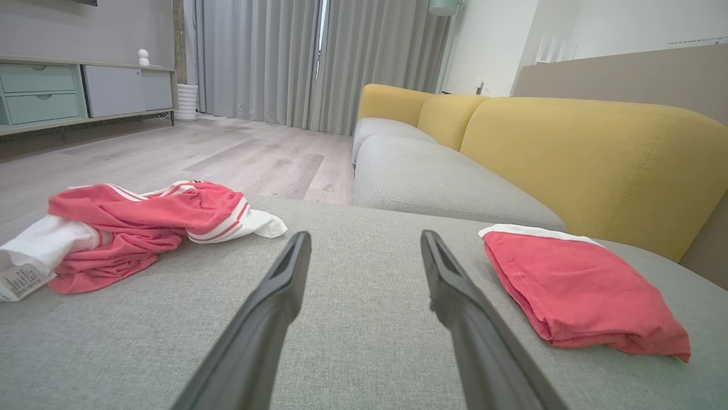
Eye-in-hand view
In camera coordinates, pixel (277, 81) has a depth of 135.2 inches.
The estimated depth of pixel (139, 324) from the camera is 8.3 inches.
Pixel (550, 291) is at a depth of 11.0 inches.
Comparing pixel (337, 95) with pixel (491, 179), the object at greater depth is pixel (337, 95).
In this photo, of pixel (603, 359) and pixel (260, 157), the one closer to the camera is pixel (603, 359).
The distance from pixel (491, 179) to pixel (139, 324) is 39.7 inches.
